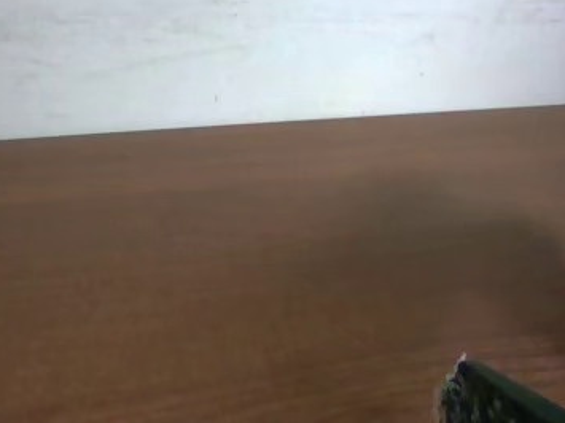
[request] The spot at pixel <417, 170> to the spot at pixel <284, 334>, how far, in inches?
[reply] Just about 11.1 in.
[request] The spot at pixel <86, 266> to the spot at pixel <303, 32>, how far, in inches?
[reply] Just about 14.8 in.
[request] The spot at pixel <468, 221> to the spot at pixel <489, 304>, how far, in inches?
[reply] Just about 4.3 in.
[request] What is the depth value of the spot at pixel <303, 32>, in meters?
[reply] Depth: 0.602 m.
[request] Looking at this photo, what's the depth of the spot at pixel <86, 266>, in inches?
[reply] The camera is 14.8 in from the spot at pixel <86, 266>.
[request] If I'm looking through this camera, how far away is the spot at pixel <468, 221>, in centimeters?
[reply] Looks like 46.9 cm.
